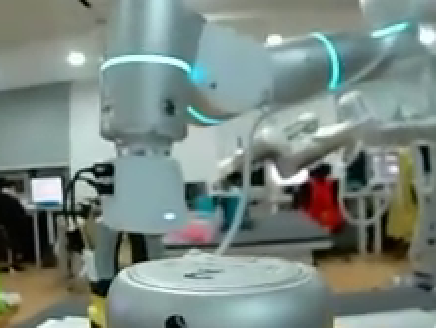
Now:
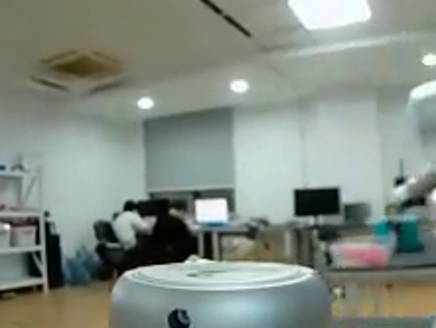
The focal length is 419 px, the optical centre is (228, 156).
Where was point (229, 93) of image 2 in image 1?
[67, 67]
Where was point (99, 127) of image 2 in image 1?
out of view
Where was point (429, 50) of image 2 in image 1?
[272, 29]
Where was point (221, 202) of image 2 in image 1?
[57, 181]
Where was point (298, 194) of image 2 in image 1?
hidden
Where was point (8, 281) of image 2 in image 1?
out of view
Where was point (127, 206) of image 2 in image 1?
out of view
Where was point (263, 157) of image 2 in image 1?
[97, 133]
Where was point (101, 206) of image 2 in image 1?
out of view
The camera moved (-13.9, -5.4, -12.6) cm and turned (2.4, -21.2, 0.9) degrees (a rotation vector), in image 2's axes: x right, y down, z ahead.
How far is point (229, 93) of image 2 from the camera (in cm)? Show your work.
Same point in image 1: (67, 67)
Lens distortion: too large to triangulate
Depth ~ 545.4 cm
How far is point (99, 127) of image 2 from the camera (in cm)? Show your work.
Same point in image 1: out of view, so can't triangulate
Depth ~ 600.5 cm
